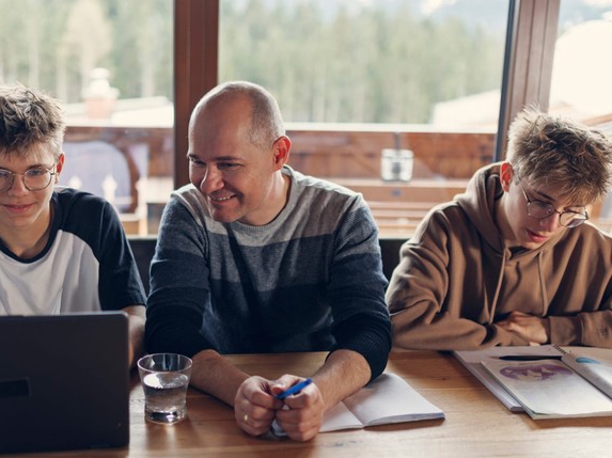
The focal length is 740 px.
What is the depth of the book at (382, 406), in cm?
135.2
